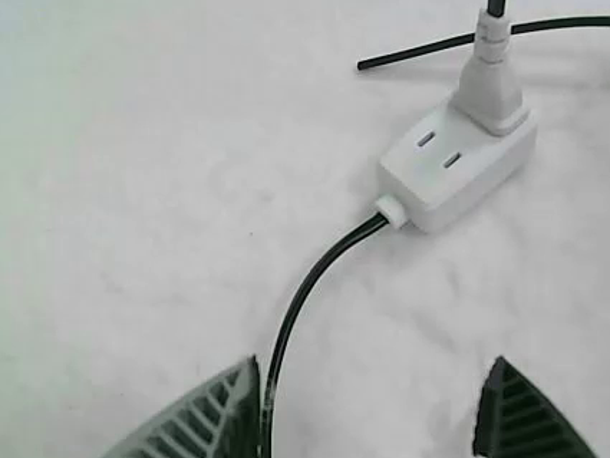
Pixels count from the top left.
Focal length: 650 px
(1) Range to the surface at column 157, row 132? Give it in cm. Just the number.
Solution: 25.8
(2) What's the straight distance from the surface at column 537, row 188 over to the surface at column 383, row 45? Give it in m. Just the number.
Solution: 0.082
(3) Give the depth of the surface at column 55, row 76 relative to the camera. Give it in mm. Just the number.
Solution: 285
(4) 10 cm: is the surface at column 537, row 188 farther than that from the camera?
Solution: Yep
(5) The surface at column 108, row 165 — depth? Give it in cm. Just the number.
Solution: 25.6
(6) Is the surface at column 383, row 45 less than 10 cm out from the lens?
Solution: Nope
